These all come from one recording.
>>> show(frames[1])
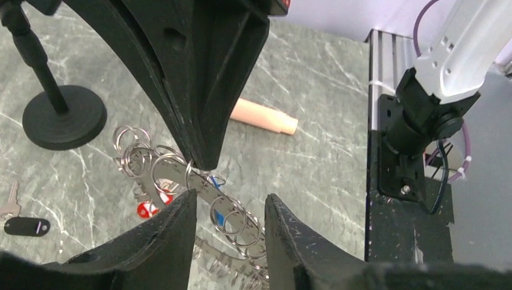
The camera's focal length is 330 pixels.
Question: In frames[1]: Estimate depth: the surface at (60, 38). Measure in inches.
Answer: Roughly 22.0 inches.

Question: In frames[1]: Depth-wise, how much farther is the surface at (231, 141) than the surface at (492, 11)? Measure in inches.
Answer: Roughly 7.2 inches farther from the camera.

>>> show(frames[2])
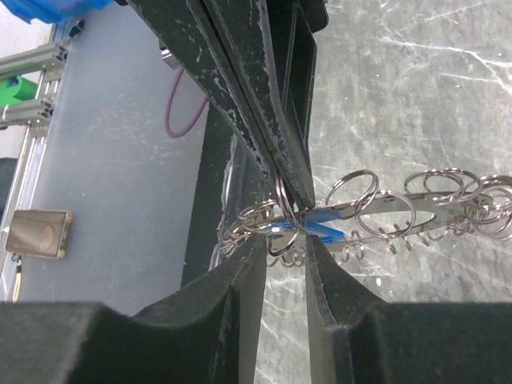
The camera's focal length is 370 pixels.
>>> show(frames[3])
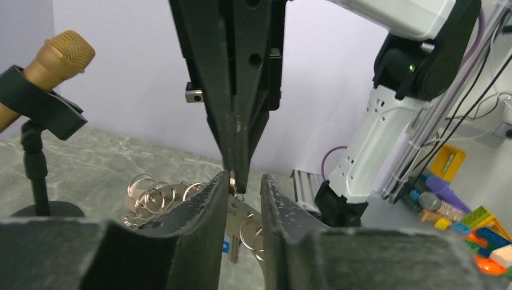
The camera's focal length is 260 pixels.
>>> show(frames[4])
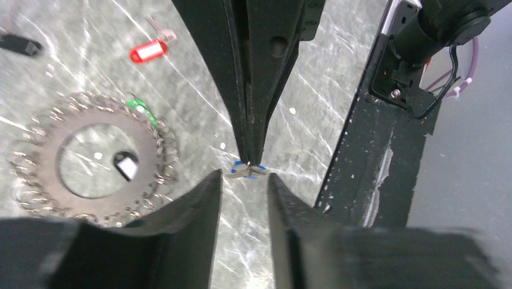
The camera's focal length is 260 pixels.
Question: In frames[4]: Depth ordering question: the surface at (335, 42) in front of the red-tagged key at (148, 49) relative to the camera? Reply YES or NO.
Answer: NO

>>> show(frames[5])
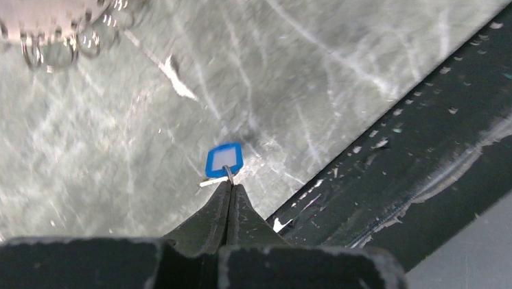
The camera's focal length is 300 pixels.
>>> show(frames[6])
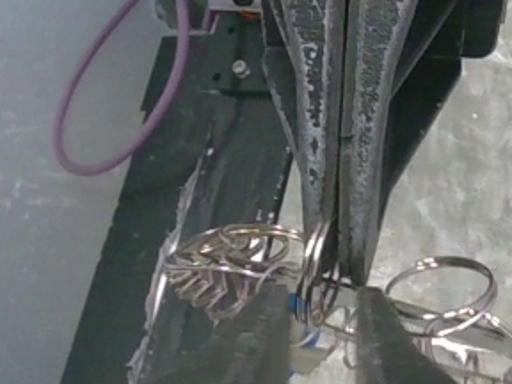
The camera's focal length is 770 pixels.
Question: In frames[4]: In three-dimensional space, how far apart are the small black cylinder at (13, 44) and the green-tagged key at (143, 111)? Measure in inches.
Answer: It's about 7.0 inches.

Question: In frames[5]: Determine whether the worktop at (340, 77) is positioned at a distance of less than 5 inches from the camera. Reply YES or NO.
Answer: NO

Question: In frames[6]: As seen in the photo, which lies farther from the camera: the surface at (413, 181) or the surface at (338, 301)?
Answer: The surface at (413, 181), I'd say.

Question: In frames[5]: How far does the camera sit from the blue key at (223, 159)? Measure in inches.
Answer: Looks like 7.0 inches.

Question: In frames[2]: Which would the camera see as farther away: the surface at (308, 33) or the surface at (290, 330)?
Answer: I think the surface at (290, 330).

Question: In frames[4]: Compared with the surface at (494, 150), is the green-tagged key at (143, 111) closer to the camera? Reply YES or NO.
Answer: YES

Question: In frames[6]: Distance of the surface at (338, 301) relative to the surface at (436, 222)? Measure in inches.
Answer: Straight line: 12.9 inches.

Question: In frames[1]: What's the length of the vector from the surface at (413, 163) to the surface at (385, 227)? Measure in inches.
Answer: It's about 4.7 inches.

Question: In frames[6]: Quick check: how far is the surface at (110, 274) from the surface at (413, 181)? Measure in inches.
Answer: The distance is about 8.3 inches.

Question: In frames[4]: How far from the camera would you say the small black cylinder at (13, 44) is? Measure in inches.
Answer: 12.3 inches, roughly.

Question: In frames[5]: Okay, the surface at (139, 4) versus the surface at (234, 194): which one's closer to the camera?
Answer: Pretty sure it's the surface at (234, 194).

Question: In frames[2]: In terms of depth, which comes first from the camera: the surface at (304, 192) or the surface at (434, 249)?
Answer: The surface at (304, 192) is closer to the camera.

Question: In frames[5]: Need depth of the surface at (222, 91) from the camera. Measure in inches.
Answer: That's 8.1 inches.

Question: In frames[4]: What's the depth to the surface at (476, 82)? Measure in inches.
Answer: Roughly 16.6 inches.

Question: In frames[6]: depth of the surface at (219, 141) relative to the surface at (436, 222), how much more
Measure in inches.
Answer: 3.3 inches more distance.

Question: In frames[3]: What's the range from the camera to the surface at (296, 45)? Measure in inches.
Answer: Estimated at 25.2 inches.

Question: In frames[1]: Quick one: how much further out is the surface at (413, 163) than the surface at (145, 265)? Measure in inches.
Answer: Something like 17.2 inches.

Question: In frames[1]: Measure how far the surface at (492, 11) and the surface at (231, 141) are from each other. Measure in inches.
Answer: Somewhere around 13.1 inches.

